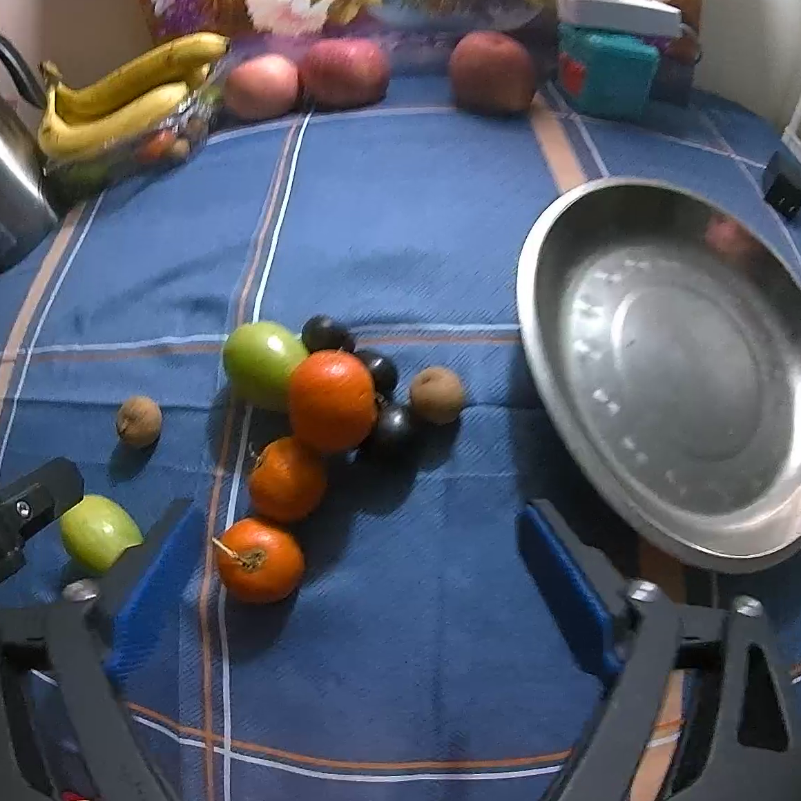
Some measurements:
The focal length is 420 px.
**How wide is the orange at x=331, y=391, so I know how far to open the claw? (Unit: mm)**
33

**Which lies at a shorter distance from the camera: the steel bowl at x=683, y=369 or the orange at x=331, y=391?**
orange

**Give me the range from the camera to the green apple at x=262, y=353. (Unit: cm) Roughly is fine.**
19

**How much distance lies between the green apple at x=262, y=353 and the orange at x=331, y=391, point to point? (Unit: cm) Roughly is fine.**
5

